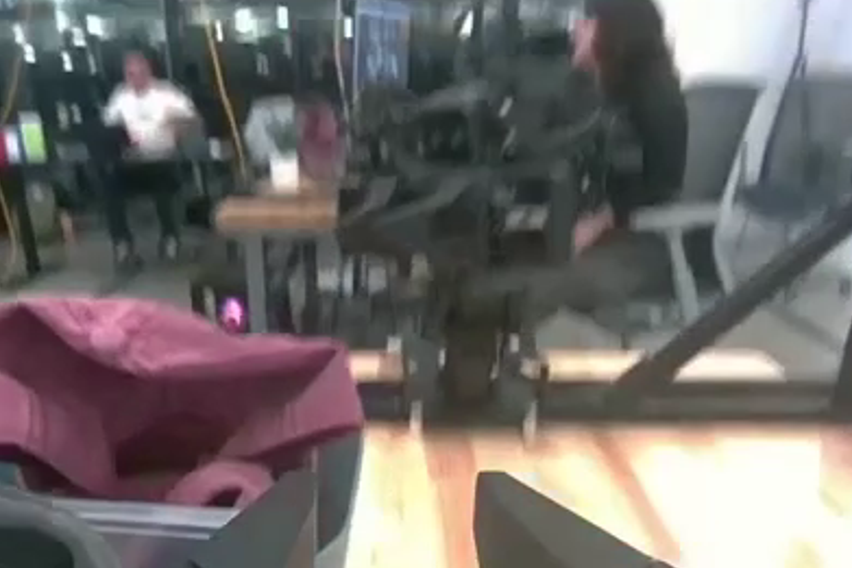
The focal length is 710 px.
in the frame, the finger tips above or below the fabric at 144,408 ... below
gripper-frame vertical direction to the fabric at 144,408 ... down
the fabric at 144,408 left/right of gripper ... left
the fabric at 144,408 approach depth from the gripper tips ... 22.8 centimetres
